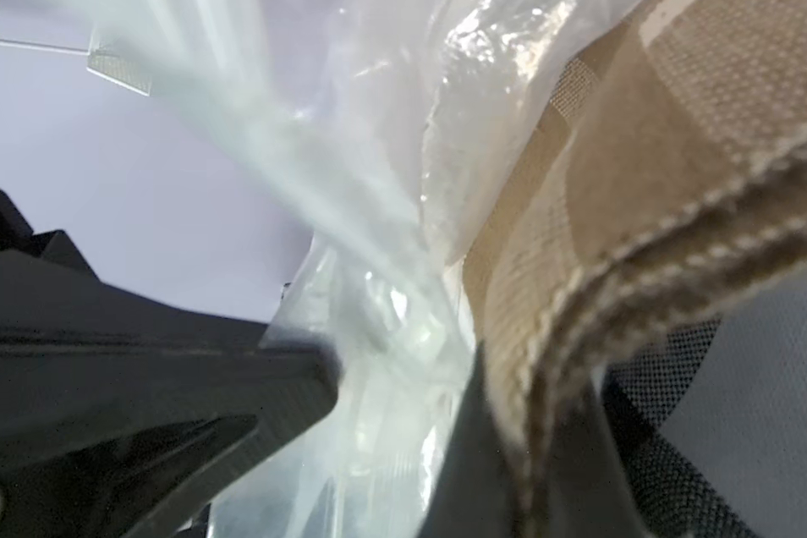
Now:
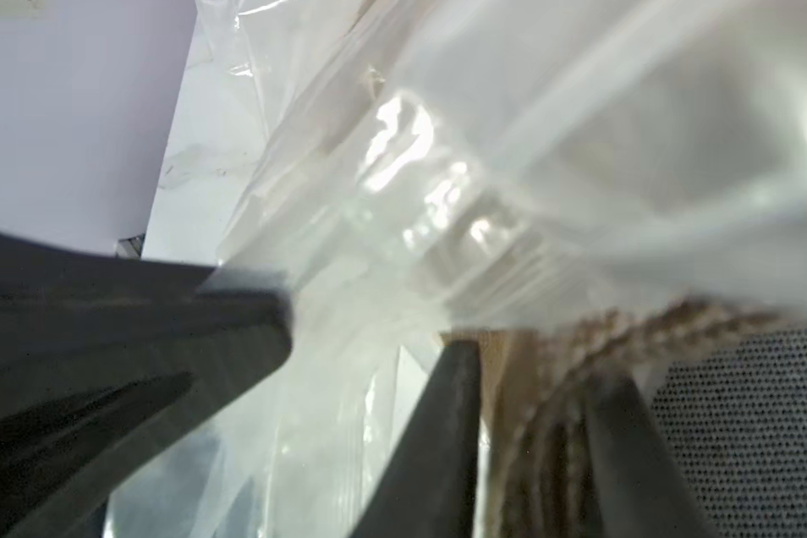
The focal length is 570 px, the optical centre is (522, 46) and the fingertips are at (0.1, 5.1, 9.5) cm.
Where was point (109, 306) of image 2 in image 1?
[192, 355]
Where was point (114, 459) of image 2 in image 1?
[203, 479]
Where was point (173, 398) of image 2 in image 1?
[244, 433]
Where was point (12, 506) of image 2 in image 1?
[136, 507]
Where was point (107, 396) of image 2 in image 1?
[202, 426]
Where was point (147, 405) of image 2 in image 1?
[227, 437]
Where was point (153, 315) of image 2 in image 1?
[224, 364]
